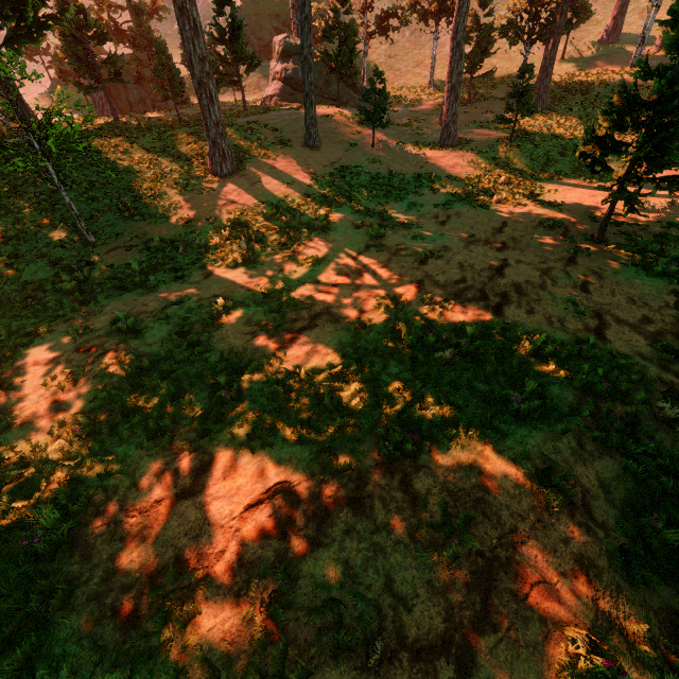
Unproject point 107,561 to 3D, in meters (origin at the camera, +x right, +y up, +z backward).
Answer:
(-3.09, -2.96, -4.52)

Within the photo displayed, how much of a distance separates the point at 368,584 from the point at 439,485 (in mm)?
1574

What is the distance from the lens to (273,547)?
446cm

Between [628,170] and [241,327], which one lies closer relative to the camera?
[241,327]

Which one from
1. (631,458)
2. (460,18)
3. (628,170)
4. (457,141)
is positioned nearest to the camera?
(631,458)

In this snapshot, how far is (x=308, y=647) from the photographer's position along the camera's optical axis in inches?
149

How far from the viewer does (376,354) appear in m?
7.06

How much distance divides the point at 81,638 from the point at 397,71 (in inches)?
1667

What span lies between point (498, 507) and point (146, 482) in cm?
523

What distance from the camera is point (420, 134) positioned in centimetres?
2212

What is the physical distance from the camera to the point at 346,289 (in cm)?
930

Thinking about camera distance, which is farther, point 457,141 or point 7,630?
point 457,141

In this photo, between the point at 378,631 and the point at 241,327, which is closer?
the point at 378,631

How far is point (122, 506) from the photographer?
5082mm

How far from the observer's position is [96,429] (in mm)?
6211

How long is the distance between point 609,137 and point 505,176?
8.33 meters

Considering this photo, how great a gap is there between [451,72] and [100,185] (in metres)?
18.2

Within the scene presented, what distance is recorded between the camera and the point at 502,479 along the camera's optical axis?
191 inches

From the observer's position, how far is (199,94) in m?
14.1

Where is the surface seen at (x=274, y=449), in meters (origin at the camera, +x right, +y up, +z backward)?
(-1.07, -1.80, -5.56)

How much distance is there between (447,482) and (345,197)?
13150 mm

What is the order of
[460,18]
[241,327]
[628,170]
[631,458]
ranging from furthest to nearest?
[460,18] > [628,170] > [241,327] > [631,458]

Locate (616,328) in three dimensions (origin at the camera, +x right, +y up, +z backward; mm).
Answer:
(6263, 251, -7664)
